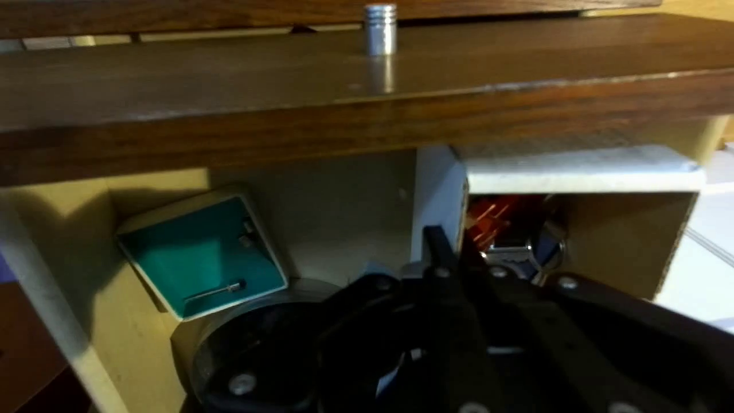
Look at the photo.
Query: Give me the range from the camera to point (98,106). No need to be exact. Don't use digits.
Result: Eleven centimetres
Query: what is distance of point (317,269) to the camera
No need to be exact. Don't use digits.
Result: Twenty-eight centimetres
Query: Point (593,218) is how far from the camera? No need to be exact. Don't use digits.
Result: Twenty-two centimetres
